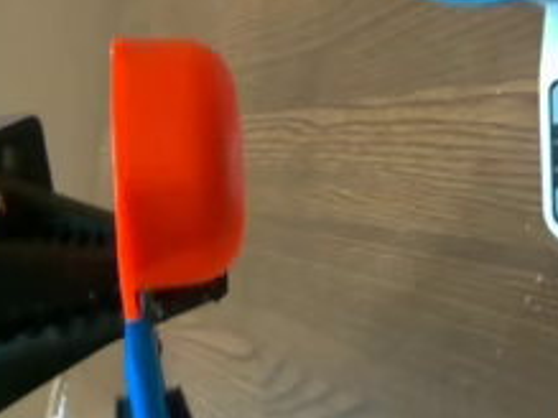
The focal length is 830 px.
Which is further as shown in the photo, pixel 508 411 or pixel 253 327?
pixel 253 327

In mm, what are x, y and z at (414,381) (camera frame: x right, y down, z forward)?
(64, 83, 423)

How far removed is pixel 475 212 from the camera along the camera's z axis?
398 mm

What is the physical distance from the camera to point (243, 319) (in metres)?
0.590

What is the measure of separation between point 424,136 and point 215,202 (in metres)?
0.276

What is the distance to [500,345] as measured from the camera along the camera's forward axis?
0.375m

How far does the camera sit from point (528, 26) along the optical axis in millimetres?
381

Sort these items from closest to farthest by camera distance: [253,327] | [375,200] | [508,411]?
1. [508,411]
2. [375,200]
3. [253,327]

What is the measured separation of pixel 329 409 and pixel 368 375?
3.9 cm

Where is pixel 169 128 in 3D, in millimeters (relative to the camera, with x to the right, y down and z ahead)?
(-24, -17, 176)

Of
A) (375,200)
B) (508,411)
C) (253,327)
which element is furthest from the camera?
(253,327)

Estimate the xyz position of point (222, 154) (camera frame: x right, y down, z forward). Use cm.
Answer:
(-1.3, -1.2, 18.2)

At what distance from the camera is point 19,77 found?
3.072ft

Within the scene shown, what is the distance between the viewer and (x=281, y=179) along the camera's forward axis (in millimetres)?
564

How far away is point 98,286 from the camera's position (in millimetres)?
199

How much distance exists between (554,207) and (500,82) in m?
0.081

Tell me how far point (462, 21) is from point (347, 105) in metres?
0.102

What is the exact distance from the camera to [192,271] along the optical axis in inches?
7.11

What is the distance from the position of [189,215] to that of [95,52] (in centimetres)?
85.2

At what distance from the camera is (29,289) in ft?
0.628

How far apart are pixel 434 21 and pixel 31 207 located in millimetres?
279

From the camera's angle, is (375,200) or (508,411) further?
(375,200)
